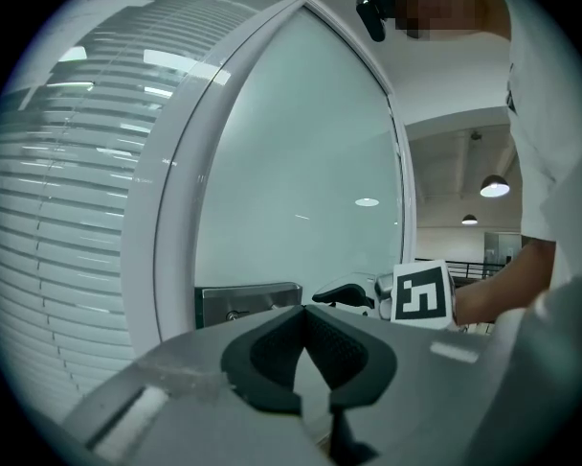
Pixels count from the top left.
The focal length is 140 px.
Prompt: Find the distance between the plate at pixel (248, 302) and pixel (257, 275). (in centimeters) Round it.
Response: roughly 4 centimeters

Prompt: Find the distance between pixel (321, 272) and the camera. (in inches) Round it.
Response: roughly 11 inches

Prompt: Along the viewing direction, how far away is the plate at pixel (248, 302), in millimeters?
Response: roughly 186 millimeters

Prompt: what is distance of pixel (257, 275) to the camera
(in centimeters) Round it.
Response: roughly 21 centimeters

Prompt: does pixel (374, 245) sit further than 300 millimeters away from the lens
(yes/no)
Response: yes

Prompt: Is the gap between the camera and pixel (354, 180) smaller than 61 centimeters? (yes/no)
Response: yes

